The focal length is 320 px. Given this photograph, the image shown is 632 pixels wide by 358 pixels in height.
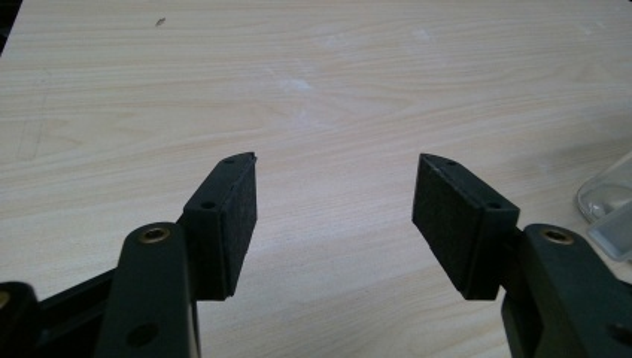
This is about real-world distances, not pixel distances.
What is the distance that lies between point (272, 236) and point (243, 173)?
0.091m

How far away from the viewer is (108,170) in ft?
0.628

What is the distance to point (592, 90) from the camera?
32.8 cm

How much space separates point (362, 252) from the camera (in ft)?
0.597

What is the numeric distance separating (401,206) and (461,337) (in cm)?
7.8

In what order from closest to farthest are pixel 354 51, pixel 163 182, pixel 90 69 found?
pixel 163 182 → pixel 90 69 → pixel 354 51

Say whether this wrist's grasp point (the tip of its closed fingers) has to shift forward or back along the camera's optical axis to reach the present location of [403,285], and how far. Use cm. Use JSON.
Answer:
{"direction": "forward", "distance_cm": 6.6}

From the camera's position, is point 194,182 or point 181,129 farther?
point 181,129

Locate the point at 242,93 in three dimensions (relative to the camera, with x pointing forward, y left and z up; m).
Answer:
(0.249, 0.057, 0.066)

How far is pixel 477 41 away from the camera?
0.356m

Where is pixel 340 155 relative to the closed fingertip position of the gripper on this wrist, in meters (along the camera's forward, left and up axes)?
(0.116, -0.012, 0.011)

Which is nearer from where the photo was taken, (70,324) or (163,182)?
(70,324)

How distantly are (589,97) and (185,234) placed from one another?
0.398m

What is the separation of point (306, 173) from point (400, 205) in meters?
0.063

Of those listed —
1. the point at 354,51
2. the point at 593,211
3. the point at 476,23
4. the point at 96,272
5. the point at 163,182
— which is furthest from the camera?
the point at 476,23

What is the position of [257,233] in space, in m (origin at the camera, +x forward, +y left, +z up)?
(0.180, 0.033, -0.030)

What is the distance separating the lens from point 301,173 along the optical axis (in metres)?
0.210

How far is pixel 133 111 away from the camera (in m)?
0.223

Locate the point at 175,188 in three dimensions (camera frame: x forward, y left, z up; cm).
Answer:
(19.0, 8.3, -0.6)

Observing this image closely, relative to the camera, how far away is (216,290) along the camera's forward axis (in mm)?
82

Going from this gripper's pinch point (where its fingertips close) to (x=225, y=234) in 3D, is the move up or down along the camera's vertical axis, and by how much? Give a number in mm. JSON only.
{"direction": "down", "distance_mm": 18}

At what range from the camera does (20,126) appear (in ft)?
0.664

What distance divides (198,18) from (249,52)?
7.1cm

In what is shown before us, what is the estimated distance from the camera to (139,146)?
205 mm

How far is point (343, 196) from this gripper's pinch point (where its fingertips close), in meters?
0.098

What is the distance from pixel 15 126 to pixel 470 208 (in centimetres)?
26.1
